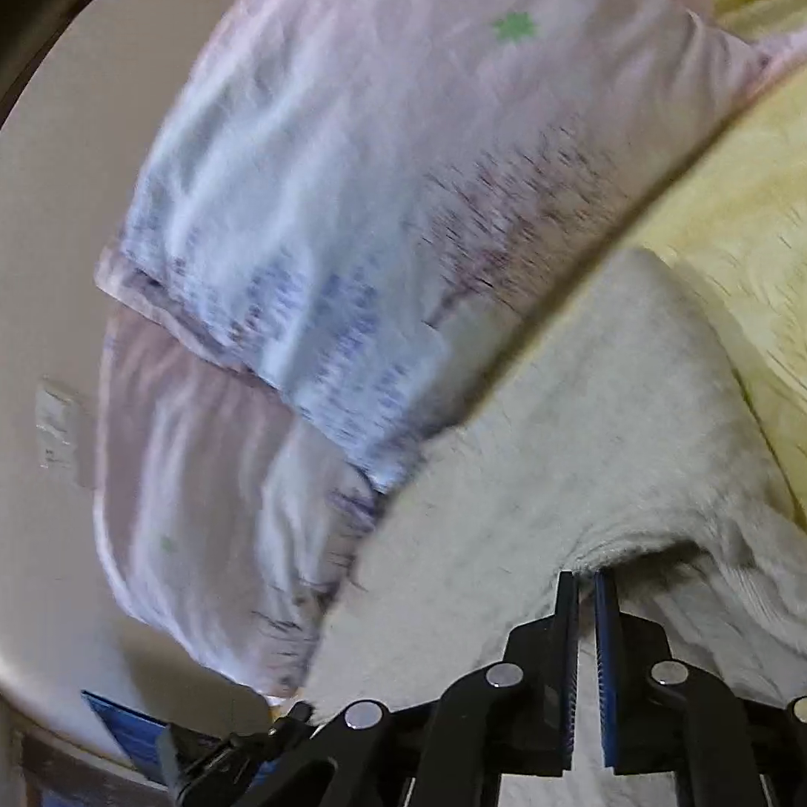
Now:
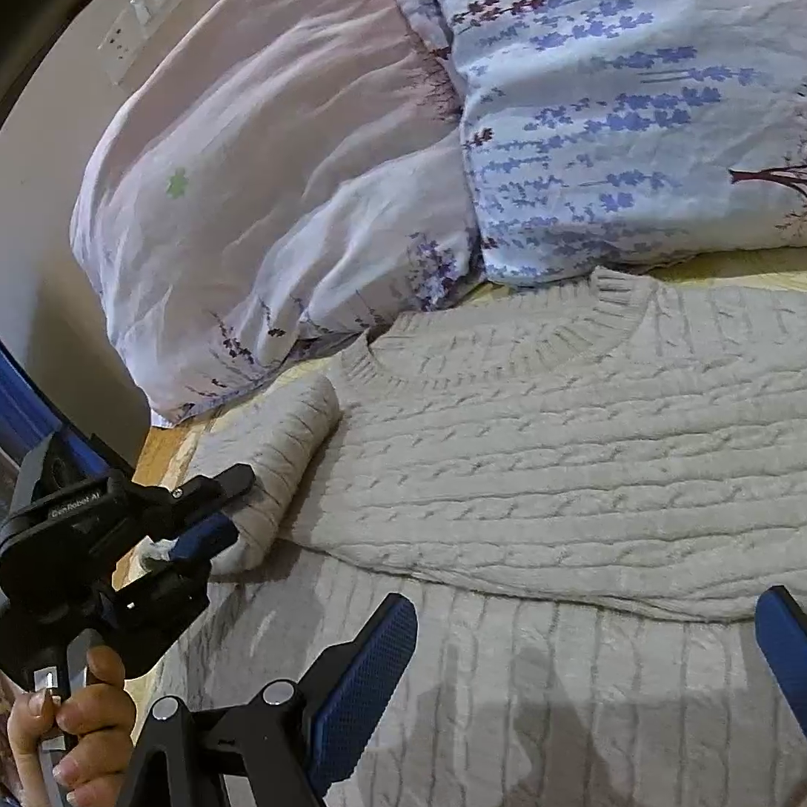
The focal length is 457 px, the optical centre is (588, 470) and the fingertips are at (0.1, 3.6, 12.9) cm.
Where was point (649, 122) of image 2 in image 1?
[361, 337]
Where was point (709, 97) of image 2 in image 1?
[371, 294]
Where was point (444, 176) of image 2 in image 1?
[314, 442]
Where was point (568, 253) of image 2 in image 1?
[403, 449]
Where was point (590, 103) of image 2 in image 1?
[327, 353]
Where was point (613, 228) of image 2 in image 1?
[407, 418]
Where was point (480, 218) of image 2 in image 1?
[350, 457]
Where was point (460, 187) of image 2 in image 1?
[327, 442]
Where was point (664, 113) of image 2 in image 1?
[362, 325]
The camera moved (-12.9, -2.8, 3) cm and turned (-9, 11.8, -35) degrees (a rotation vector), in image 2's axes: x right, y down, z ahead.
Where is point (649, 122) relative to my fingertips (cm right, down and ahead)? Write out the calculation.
Match in image 1: (361, 337)
Lens distortion: too large to triangulate
Estimated depth ≈ 16.9 cm
Right of the camera ≈ 2.9 cm
Down from the camera ≈ -16.5 cm
Offset = (right, down, depth) − fingertips = (2.9, -16.5, 16.9) − (0.1, 3.6, 12.9) = (2.8, -20.1, 4.0) cm
Between the fingers? no
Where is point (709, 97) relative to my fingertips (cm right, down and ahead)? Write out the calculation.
Match in image 1: (371, 294)
Lens distortion: too large to triangulate
Estimated depth ≈ 15.1 cm
Right of the camera ≈ 5.5 cm
Down from the camera ≈ -17.0 cm
Offset = (right, down, depth) − fingertips = (5.5, -17.0, 15.1) − (0.1, 3.6, 12.9) = (5.4, -20.6, 2.2) cm
Between the fingers? no
